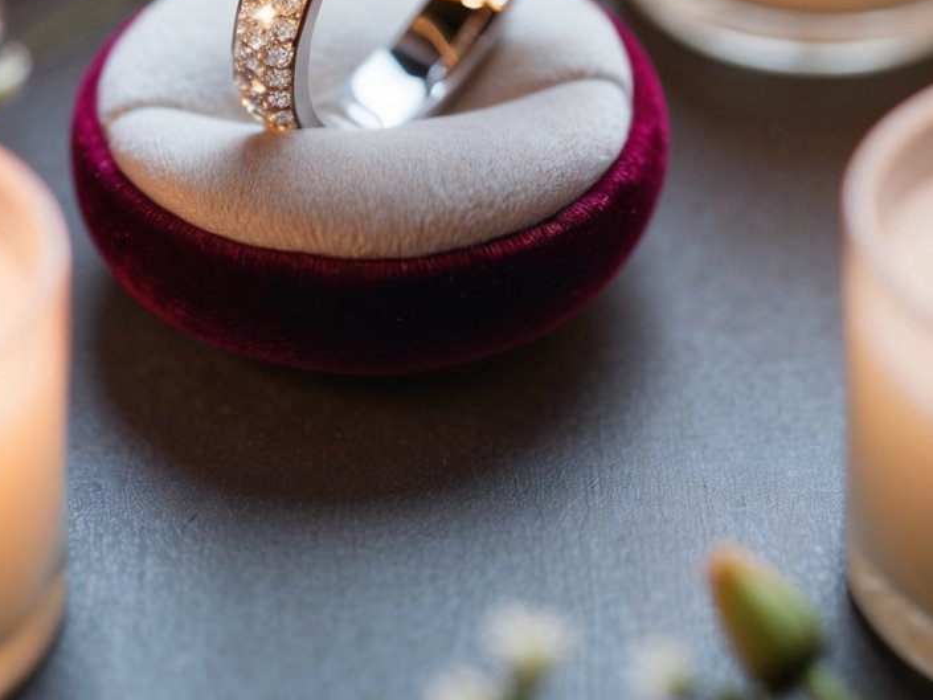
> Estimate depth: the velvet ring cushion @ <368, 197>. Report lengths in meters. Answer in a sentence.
From the lens, the velvet ring cushion @ <368, 197> is about 0.200 meters away.
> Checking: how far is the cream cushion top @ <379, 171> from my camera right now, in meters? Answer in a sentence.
The camera depth at the cream cushion top @ <379, 171> is 0.201 meters.
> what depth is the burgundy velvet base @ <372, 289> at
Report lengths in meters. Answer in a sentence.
The distance between the lens and the burgundy velvet base @ <372, 289> is 0.198 meters.
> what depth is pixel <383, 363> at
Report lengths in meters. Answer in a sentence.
Judging by eye, pixel <383, 363> is 0.201 meters from the camera.
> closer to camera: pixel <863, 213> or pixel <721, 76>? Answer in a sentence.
Comparing pixel <863, 213> and pixel <721, 76>, the smaller distance from the camera belongs to pixel <863, 213>.
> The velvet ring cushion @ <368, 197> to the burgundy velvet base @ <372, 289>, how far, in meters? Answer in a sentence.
As the crow flies, the velvet ring cushion @ <368, 197> to the burgundy velvet base @ <372, 289> is 0.005 meters.
